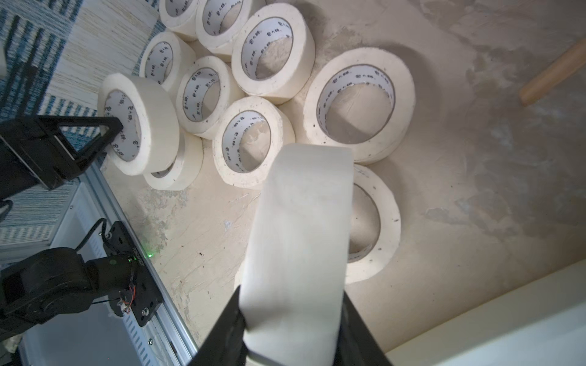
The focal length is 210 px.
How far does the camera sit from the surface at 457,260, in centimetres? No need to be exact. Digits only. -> 20
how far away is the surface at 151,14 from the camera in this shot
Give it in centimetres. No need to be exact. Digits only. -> 45
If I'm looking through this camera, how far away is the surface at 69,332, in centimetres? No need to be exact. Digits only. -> 49
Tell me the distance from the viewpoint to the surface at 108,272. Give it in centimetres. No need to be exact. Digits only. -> 36
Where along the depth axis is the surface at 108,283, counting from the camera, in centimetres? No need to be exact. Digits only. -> 35
